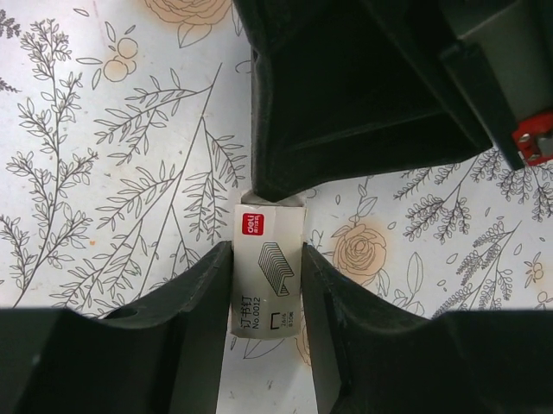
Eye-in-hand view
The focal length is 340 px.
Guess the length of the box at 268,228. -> about 5.5 cm
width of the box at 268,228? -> about 2.7 cm
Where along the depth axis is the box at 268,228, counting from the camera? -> about 13.4 cm
